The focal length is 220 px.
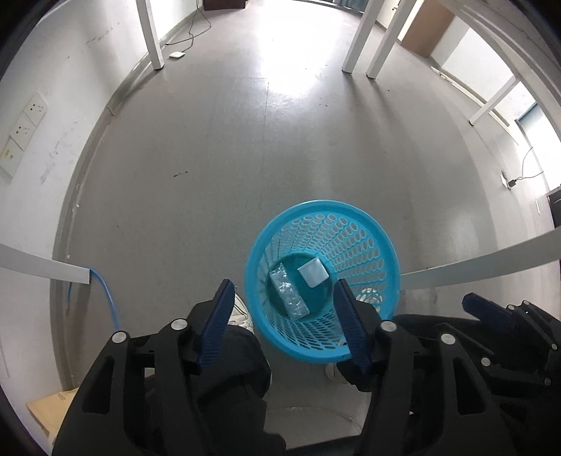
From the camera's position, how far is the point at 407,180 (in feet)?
2.287

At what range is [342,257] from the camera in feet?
1.588

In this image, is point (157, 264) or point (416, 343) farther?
point (157, 264)

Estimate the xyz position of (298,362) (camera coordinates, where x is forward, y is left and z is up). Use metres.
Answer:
(0.483, -0.038, -0.334)

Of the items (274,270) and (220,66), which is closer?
(274,270)

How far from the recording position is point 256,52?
821 millimetres

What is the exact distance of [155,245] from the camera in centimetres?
51.7

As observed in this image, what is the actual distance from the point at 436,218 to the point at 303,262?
553 mm

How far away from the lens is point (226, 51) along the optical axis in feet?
2.630

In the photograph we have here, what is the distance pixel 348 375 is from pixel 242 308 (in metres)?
0.291

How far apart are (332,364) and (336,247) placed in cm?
30.0

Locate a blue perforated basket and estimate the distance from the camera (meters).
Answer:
[367,239], 0.377 meters

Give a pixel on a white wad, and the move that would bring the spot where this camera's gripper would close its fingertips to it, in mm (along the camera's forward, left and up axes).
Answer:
[312, 272], offset (412, -73, -67)

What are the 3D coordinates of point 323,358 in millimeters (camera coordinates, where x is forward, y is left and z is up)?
(278, -58, -187)

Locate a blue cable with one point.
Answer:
(110, 297)

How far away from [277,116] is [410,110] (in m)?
0.733

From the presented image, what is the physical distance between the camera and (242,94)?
709 millimetres

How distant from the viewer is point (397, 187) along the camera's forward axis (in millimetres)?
678

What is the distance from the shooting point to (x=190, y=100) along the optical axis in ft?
2.203

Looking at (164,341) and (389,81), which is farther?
(389,81)

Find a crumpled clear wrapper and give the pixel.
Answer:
(288, 293)
